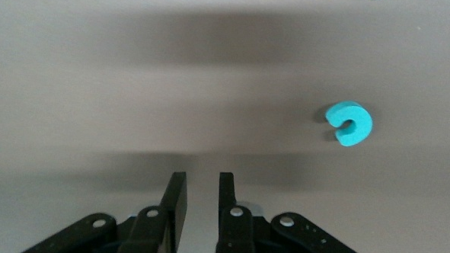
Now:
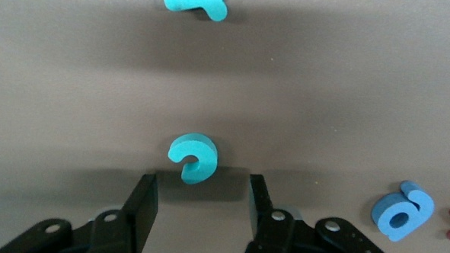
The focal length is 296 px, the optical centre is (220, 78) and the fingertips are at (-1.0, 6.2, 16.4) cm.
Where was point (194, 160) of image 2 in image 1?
[350, 124]
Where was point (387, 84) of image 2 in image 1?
out of view
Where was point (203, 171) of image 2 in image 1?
[360, 133]
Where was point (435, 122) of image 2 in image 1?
out of view
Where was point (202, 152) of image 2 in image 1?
[359, 117]
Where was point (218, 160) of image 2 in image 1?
[372, 123]
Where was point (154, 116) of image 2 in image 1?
[310, 89]
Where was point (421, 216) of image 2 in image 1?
out of view
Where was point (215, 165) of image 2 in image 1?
[371, 127]
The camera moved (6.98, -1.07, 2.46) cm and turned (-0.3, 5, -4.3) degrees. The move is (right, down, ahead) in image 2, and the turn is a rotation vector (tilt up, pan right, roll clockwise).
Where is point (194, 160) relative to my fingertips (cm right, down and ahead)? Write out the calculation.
Same point in image 1: (350, 124)
Lens distortion: small
Without the rotation = (350, 124) rotated by (0.3, -5, 4.3) degrees = (317, 129)
Disparity in x = 317 - 194 = 123 px
Pixels from centre = 317 - 220 = 97 px
Depth = (focal length * move right - pixels from centre * move ahead) / disparity = (296 * 6.98 - 97 * 2.46) / 123 = (2066.08 - 238.62) / 123 = 1827.46 / 123 = 14.9 cm
Right of the camera = (x - centre x) * depth / focal length = (194 - 220) * 14.9 / 296 = -1.3 cm
Down from the camera = (y - centre y) * depth / focal length = (160 - 78) * 14.9 / 296 = 4.1 cm
From the fingertips = (right, down, depth) - fingertips = (-1.3, 4.1, 14.9) - (-1.0, 6.2, 16.4) = (-0.3, -2.1, -1.5) cm
If I closed now, would that point be between the fingertips? no
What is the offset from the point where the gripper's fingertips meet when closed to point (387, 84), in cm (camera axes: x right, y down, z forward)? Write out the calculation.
Same point in image 1: out of view, so can't triangulate
Depth ≈ 14.7 cm
Right of the camera = (x - centre x) * depth / focal length = (387 - 220) * 14.7 / 296 = 8.3 cm
Down from the camera = (y - centre y) * depth / focal length = (84 - 78) * 14.7 / 296 = 0.3 cm
From the fingertips = (right, down, depth) - fingertips = (8.3, 0.3, 14.7) - (-1.0, 6.2, 16.4) = (9.3, -5.9, -1.7) cm
If I closed now, would that point be between the fingertips? no
